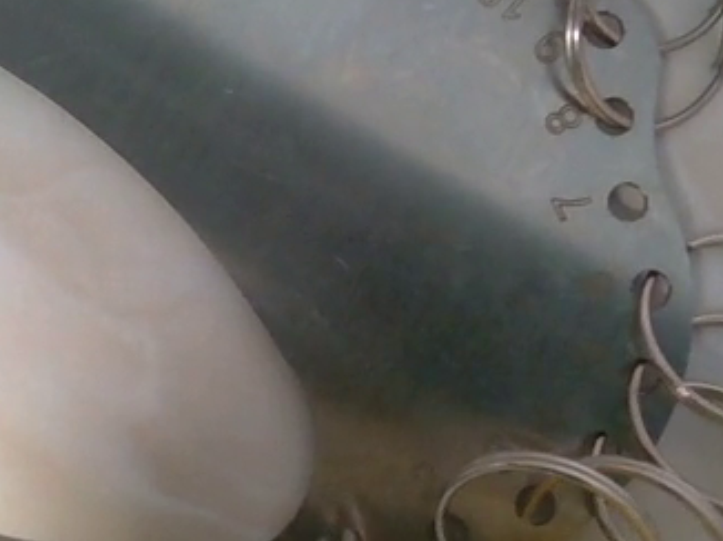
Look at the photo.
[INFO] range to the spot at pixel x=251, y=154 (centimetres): 9.9
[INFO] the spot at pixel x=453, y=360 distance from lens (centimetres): 9.8
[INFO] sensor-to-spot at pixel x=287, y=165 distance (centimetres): 9.9
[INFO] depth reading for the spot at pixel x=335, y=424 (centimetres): 9.7
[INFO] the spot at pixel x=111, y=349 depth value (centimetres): 9.7
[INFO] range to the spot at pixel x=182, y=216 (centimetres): 9.9
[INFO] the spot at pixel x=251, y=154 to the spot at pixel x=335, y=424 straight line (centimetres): 3.2
